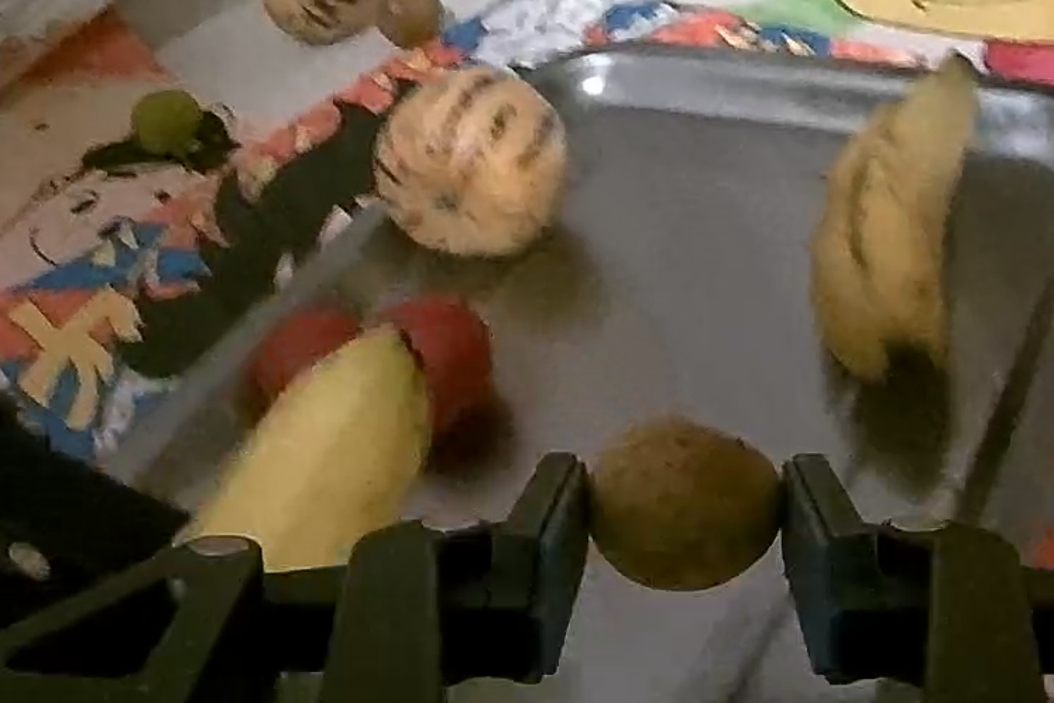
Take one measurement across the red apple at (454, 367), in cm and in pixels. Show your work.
Physical span ≈ 2.9 cm
Endpoints: (421, 298), (475, 410)
Span in the image = √((475 − 421)² + (410 − 298)²) = 124 px
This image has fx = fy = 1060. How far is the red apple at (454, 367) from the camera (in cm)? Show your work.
Depth = focal length × physical span ÷ span in the image = 1060 × 2.9 ÷ 124 = 24.8 cm
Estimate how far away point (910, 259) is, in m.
0.225
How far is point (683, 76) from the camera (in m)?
0.344
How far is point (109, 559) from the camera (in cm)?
17.2
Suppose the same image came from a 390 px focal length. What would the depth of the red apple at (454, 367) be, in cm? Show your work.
Depth = focal length × physical span ÷ span in the image = 390 × 2.9 ÷ 124 = 9.1 cm
